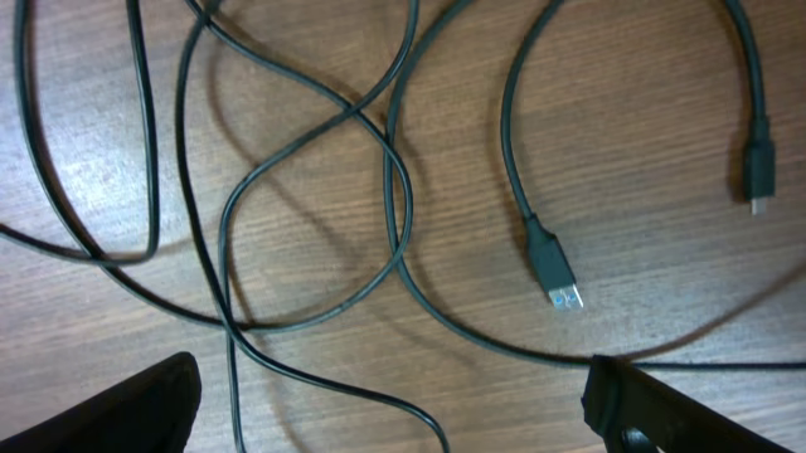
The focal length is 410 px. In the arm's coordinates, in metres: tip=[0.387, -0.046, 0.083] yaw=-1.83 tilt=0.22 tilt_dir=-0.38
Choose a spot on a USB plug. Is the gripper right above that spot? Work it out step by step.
USB plug: at (549, 264)
Where the gripper would land: (394, 266)
Offset right in the picture ≈ 0.068 m
Offset up in the picture ≈ 0.000 m
Picture right, in the arm's axes = (cos(yaw), sin(yaw)) = (cos(-1.83), sin(-1.83)) = (-0.256, -0.967)
Picture up, in the arm's axes = (-sin(yaw), cos(yaw)) = (0.967, -0.256)
Move = offset right × picture right + offset up × picture up = 0.068 × (-0.256, -0.967) + 0.000 × (0.967, -0.256) = (-0.017, -0.066) m
New position = tip + move = (0.387, -0.046) + (-0.017, -0.066) = (0.370, -0.112) m
Distance to move = √((-0.017)² + (-0.066)²) = 0.068 m
Lined up (within 0.02 m)? 0.068 ≥ 0.02, so no
